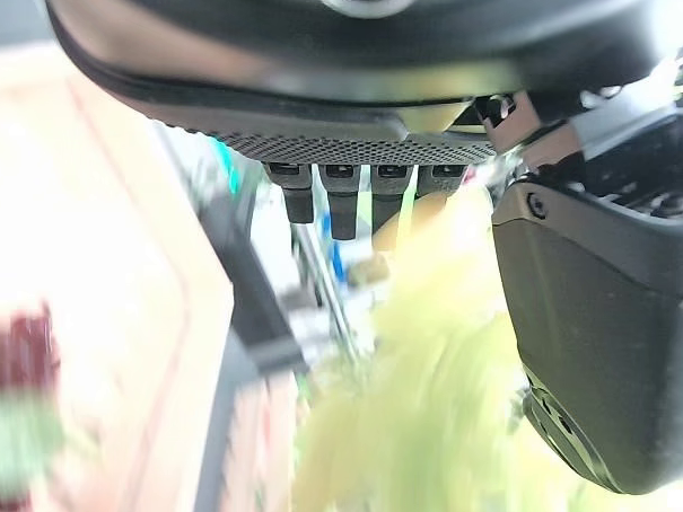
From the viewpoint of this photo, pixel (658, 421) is 6.0 cm away.
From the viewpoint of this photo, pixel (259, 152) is 9.0 cm away.
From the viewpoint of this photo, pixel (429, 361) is 15.7 cm away.
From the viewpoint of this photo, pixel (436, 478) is 14.1 cm away.
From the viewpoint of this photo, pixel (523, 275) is 7.3 cm away.
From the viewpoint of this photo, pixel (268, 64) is 5.0 cm away.
